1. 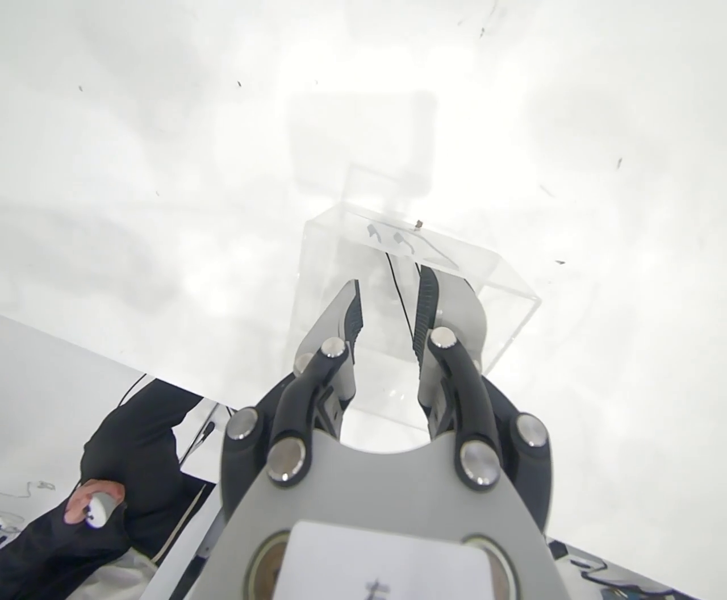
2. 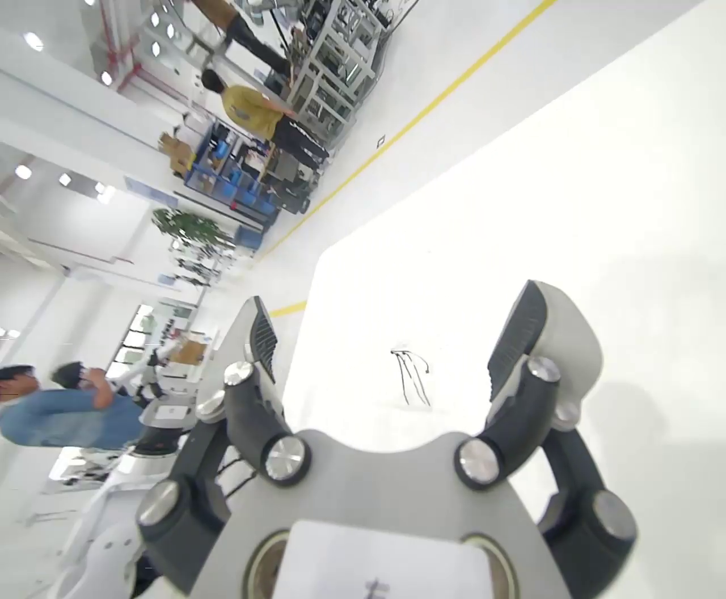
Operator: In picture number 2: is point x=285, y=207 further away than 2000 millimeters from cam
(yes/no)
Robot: Yes
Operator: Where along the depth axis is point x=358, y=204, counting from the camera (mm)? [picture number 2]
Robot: Around 2543 millimeters.
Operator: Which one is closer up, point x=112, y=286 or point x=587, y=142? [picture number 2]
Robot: That would be point x=587, y=142.
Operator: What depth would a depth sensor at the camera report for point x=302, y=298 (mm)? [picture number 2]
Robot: Looks like 2685 millimeters.
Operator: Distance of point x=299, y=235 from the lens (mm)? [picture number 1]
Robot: Around 140 millimeters.
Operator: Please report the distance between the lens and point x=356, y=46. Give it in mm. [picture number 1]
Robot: Around 101 millimeters.
